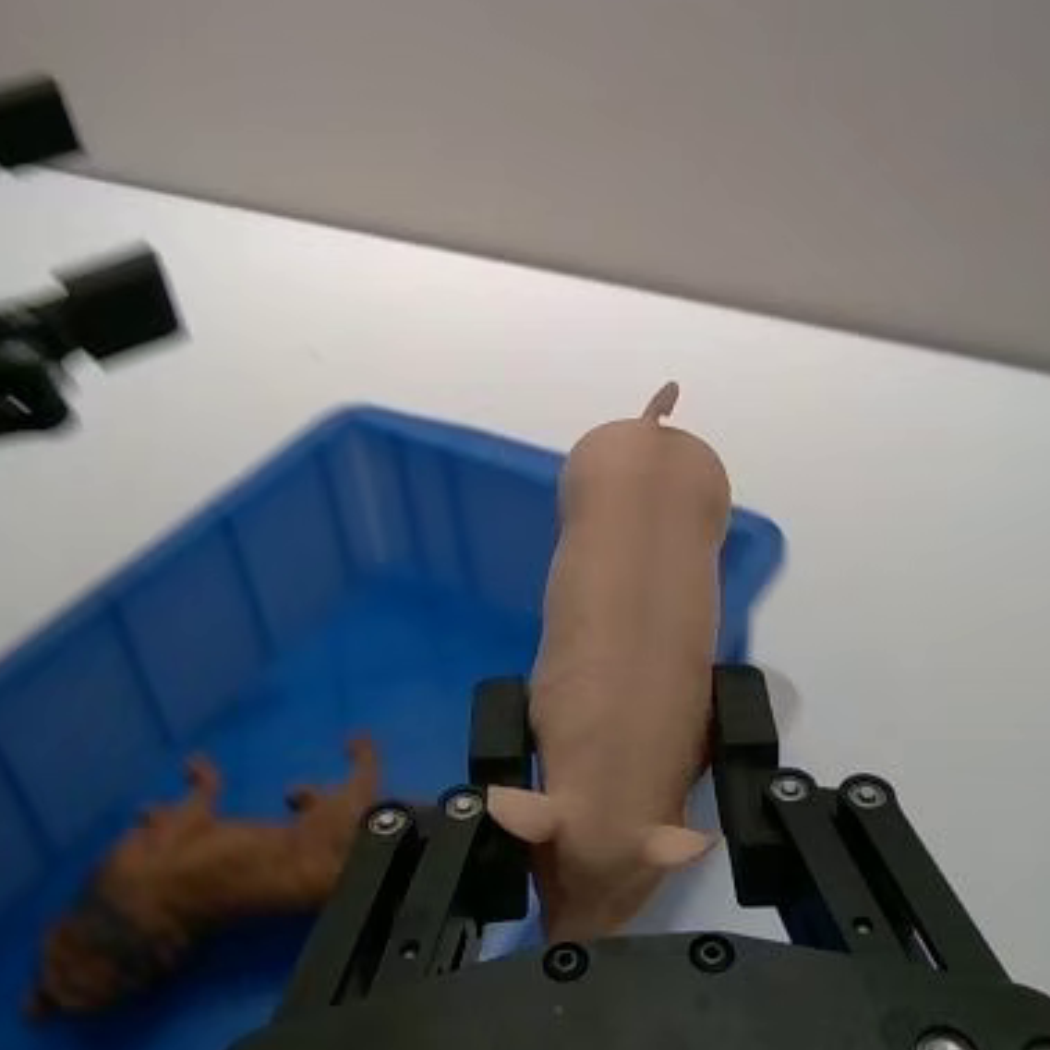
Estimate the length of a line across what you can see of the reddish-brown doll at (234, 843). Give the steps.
True size ≈ 9.3 cm
Edge pixels: (56, 926), (378, 777)
Size in pixels = √((378 − 56)² + (926 − 777)²) = 355 px
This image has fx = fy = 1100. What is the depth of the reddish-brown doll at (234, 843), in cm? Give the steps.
Distance from the camera = focal length × true size ÷ size in pixels = 1100 × 9.3 ÷ 355 = 28.8 cm
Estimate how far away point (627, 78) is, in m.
0.562
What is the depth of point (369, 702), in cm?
37.2
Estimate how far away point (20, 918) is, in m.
0.307
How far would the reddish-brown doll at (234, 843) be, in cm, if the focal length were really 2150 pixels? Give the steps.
Distance from the camera = focal length × true size ÷ size in pixels = 2150 × 9.3 ÷ 355 = 56.3 cm
